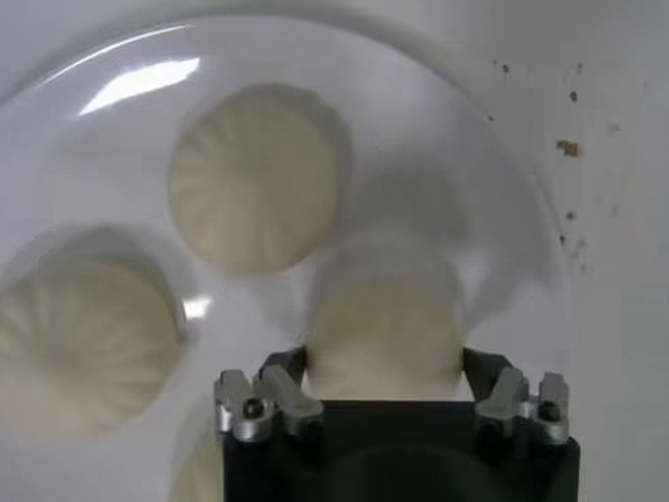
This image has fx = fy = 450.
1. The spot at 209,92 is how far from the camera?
Approx. 213mm
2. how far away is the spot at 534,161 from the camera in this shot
Approx. 244mm
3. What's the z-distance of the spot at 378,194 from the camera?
Approx. 229mm
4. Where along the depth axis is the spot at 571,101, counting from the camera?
Approx. 243mm
